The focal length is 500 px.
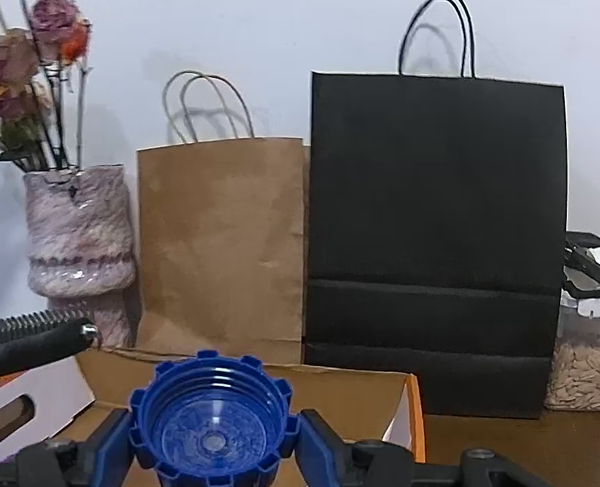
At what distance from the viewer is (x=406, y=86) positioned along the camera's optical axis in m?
0.45

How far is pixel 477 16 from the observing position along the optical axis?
52.1cm

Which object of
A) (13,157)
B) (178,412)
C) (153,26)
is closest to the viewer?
(178,412)

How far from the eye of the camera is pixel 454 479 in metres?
0.09

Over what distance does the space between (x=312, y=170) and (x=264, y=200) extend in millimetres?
80

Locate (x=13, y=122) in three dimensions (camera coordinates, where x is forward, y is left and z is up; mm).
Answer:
(465, 299, 139)

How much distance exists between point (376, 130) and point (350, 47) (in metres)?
0.15

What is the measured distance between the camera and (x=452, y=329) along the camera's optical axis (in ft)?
1.52

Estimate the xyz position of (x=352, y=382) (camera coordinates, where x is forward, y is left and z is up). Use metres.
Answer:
(0.403, -0.045, -0.113)

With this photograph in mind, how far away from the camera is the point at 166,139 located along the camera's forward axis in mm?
605

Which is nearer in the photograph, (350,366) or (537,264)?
(537,264)

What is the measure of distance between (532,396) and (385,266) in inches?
7.91

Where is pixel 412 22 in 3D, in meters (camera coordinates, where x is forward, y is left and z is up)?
(0.527, -0.135, 0.252)

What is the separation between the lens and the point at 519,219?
439 millimetres

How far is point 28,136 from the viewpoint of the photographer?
50.6 centimetres

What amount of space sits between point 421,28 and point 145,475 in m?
0.54

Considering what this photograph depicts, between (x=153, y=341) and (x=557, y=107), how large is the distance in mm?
510

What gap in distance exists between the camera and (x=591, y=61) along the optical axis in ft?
1.65

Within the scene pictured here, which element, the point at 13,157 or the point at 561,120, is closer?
the point at 561,120

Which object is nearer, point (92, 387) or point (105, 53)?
point (92, 387)

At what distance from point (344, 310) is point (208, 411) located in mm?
344

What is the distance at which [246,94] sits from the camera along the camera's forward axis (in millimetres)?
579

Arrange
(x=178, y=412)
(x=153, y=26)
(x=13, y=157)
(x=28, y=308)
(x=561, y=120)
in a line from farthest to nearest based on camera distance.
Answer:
1. (x=28, y=308)
2. (x=153, y=26)
3. (x=13, y=157)
4. (x=561, y=120)
5. (x=178, y=412)
